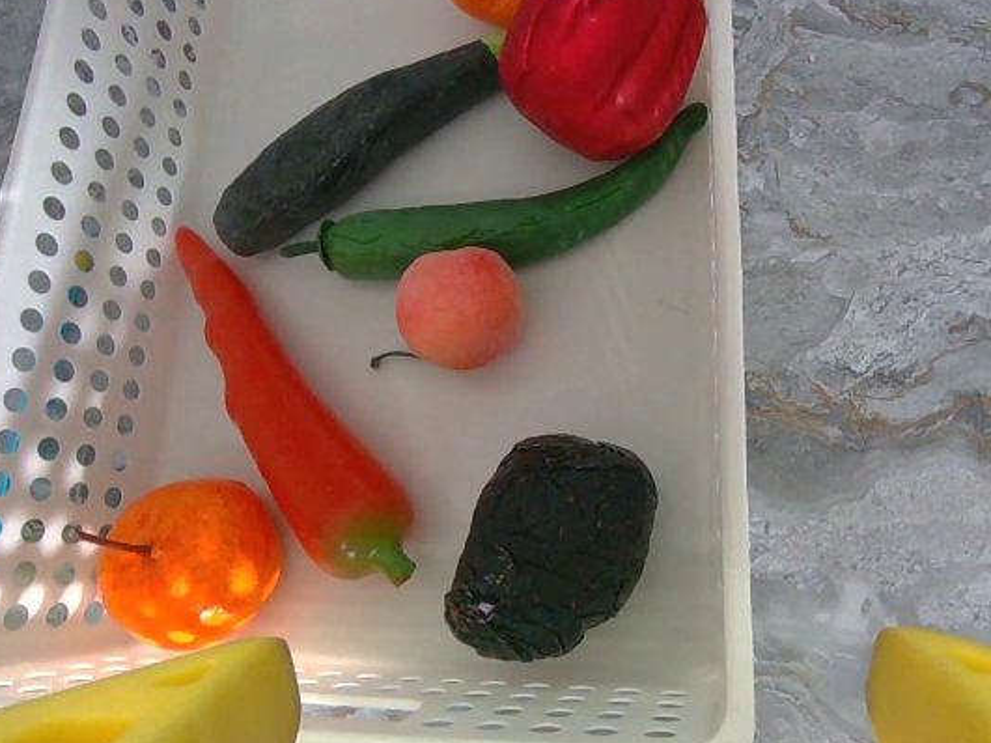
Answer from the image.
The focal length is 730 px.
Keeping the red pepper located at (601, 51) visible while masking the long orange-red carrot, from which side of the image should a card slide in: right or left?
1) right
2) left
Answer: 2)
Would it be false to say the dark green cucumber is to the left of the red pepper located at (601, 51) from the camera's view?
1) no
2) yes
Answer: 1)
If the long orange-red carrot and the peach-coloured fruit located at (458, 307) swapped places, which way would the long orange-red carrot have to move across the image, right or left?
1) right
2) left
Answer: 1)
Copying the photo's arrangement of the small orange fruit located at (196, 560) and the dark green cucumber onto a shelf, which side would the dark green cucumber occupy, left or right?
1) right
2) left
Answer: 1)
